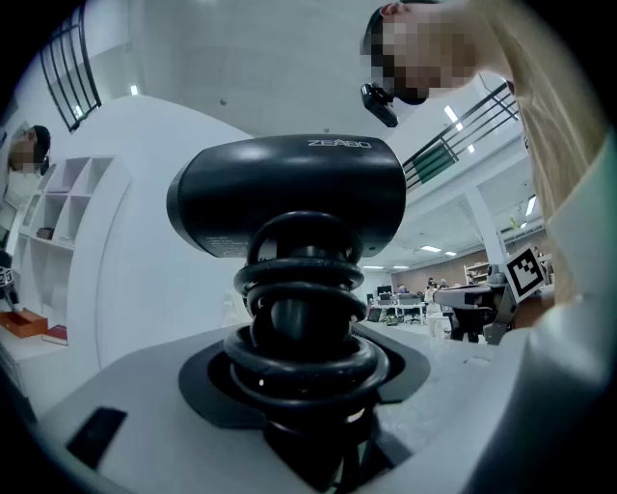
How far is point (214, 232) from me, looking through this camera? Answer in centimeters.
8.6
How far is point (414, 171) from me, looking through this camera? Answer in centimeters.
253.8
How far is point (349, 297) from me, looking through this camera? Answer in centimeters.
7.1
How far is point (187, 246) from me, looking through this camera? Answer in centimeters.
71.4
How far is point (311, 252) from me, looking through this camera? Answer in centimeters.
7.7
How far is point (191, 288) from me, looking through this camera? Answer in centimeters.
66.3
